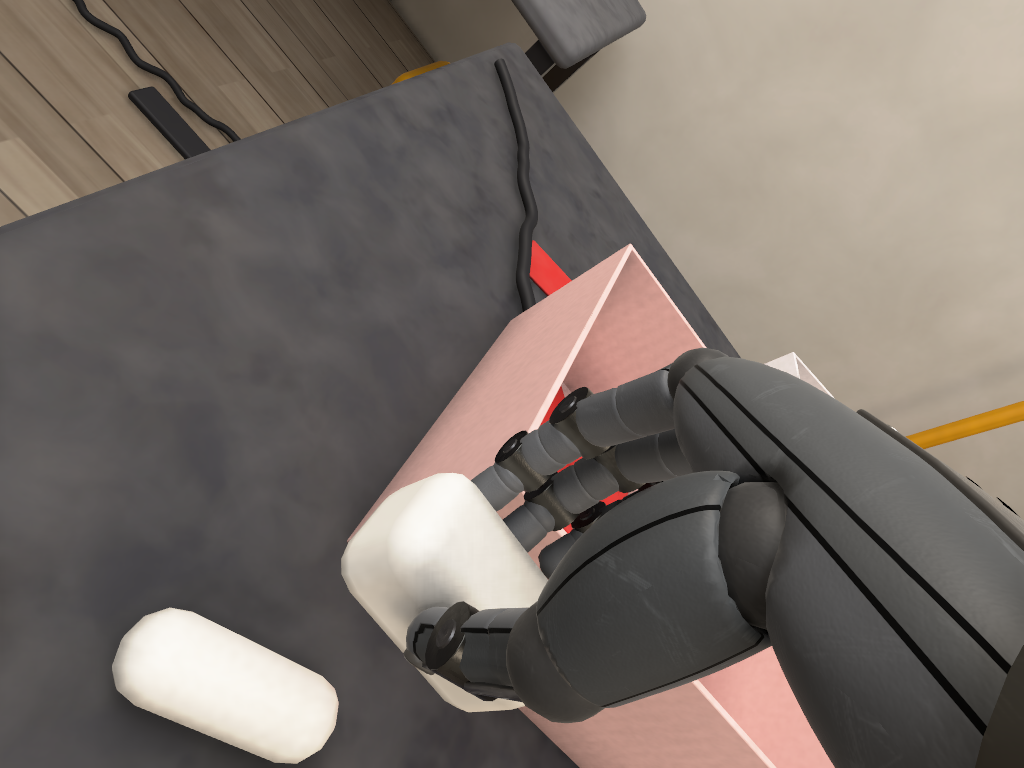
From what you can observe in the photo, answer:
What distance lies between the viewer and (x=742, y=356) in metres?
2.234

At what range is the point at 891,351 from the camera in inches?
79.93

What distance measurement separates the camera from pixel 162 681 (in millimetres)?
208

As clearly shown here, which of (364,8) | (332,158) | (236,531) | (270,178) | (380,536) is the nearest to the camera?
(380,536)

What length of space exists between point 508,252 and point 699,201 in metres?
1.648

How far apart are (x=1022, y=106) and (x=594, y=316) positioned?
188.9cm

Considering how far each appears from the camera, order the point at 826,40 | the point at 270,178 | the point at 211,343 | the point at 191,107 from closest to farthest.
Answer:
the point at 211,343, the point at 270,178, the point at 191,107, the point at 826,40

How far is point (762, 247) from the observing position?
78.37 inches

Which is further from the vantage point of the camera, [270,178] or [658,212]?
[658,212]

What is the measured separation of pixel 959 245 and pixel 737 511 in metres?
2.185

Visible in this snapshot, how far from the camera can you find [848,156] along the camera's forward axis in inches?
69.33

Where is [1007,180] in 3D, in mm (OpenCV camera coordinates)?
(1358, -558, 1659)

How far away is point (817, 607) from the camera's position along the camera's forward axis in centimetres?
6.3

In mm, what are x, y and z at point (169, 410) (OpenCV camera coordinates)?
(-156, 12, 275)

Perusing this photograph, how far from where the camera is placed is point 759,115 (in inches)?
70.20

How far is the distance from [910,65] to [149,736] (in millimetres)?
2056

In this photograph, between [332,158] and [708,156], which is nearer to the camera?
[332,158]

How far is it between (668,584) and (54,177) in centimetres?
125.8

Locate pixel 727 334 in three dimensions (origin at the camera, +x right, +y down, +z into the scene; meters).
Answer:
(0.785, -0.180, 2.206)

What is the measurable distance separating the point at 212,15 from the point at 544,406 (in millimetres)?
1575

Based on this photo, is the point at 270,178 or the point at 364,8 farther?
the point at 364,8

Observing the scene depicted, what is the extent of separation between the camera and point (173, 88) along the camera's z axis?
1.224 m

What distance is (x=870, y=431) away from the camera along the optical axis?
0.264ft
